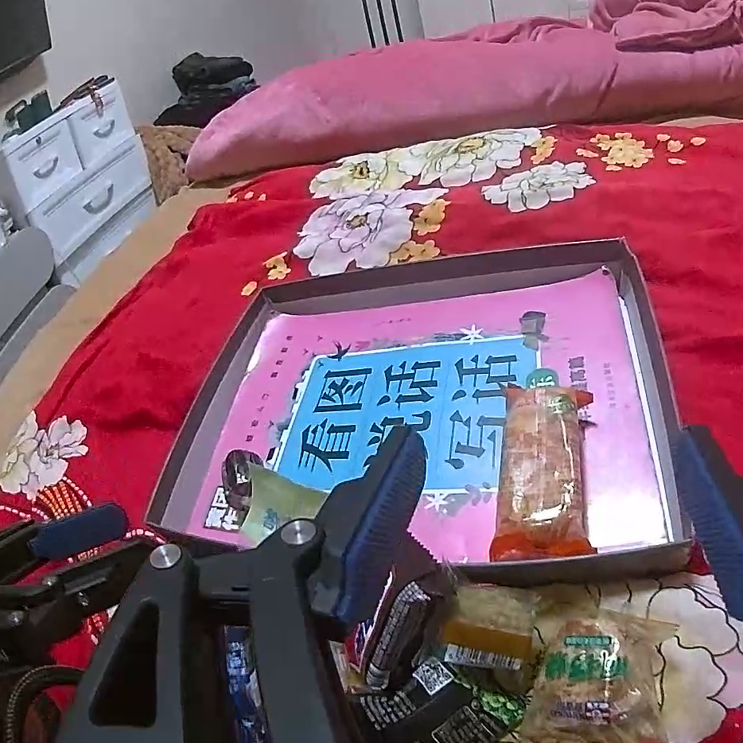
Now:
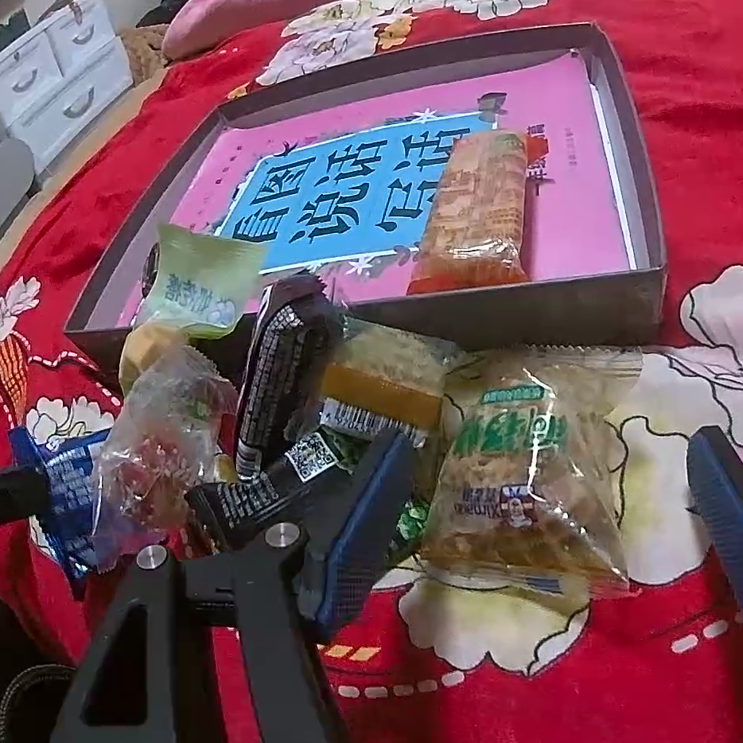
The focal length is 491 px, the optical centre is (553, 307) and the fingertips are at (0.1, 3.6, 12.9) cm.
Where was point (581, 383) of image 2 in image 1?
[632, 625]
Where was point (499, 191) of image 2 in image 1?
[560, 459]
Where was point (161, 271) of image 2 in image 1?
[256, 502]
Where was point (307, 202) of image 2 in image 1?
[373, 423]
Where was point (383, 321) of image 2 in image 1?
[478, 578]
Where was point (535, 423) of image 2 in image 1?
[606, 662]
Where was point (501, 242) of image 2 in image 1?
[567, 511]
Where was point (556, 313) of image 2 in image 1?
[611, 568]
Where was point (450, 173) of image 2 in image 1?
[513, 431]
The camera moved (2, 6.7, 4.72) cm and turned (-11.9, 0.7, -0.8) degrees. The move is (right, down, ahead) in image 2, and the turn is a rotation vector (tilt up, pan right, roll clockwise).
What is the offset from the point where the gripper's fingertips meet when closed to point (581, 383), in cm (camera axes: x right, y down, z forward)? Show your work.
Match in image 1: (632, 625)
Lens distortion: too large to triangulate
Estimated depth ≈ 14.0 cm
Right of the camera = (x - centre x) * depth / focal length = (581 - 553) * 14.0 / 491 = 0.8 cm
Down from the camera = (y - centre y) * depth / focal length = (383 - 307) * 14.0 / 491 = 2.2 cm
From the fingertips = (right, down, depth) - fingertips = (0.8, 2.2, 14.0) - (0.1, 3.6, 12.9) = (0.7, -1.4, 1.1) cm
Between the fingers? maybe
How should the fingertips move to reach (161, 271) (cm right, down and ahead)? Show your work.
Match in image 1: (256, 502)
Lens distortion: too large to triangulate
Estimated depth ≈ 15.9 cm
Right of the camera ≈ -16.8 cm
Down from the camera ≈ -1.5 cm
From the fingertips = (right, down, depth) - fingertips = (-16.8, -1.5, 15.9) - (0.1, 3.6, 12.9) = (-16.9, -5.1, 3.0) cm
Between the fingers? no
